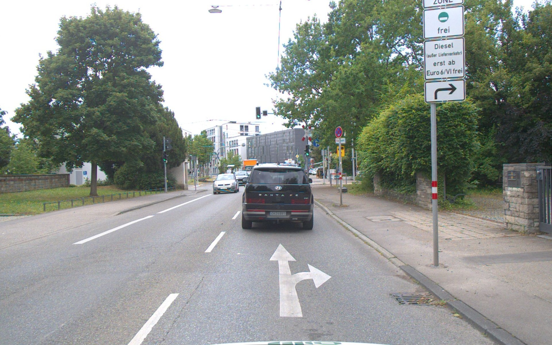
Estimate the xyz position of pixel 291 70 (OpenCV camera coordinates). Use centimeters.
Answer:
(74, -634, 3129)

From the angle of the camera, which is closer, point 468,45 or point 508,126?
point 468,45

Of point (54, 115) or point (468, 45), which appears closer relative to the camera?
point (468, 45)

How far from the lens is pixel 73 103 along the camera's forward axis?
26.6 metres

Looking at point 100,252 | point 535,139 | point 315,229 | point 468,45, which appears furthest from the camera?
point 535,139

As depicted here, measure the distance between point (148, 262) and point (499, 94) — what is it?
63.7 ft

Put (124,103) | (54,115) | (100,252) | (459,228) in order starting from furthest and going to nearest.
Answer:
(54,115)
(124,103)
(459,228)
(100,252)

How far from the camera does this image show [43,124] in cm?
2977

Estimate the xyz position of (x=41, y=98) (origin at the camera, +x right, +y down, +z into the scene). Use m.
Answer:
(-13.68, -3.90, 26.60)

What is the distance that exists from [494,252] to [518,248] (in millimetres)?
560

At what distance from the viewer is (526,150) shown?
68.9ft

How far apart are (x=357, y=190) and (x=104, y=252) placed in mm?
18136

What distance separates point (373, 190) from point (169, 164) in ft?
74.7

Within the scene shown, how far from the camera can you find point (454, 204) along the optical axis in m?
15.7

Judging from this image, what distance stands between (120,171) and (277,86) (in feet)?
58.0

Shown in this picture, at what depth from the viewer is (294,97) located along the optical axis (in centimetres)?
3251

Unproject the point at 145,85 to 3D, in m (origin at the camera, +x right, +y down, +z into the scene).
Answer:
(-8.14, -4.84, 27.99)

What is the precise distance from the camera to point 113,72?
99.1 feet

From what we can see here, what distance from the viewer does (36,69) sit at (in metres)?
28.1

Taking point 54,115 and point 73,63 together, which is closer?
point 73,63

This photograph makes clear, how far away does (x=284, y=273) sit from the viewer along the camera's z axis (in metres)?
7.07

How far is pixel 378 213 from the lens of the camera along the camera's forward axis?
15589 millimetres

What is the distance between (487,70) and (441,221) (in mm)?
10795
